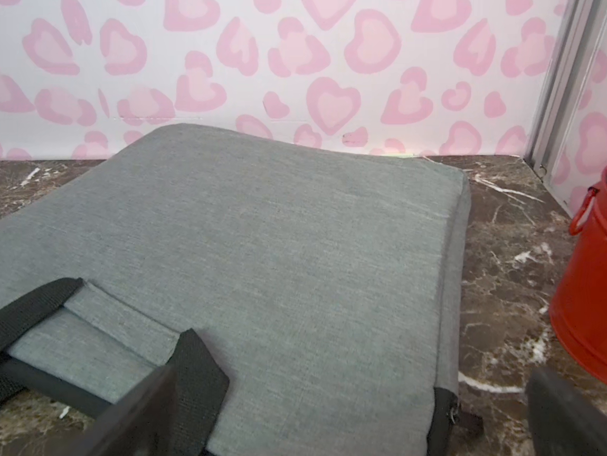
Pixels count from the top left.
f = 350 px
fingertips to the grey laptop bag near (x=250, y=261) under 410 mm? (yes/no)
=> yes
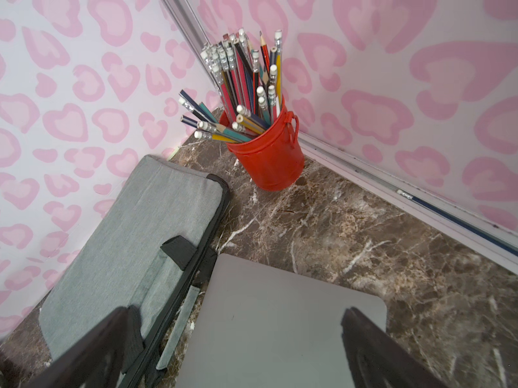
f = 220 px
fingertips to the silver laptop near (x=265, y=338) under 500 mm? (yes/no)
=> yes
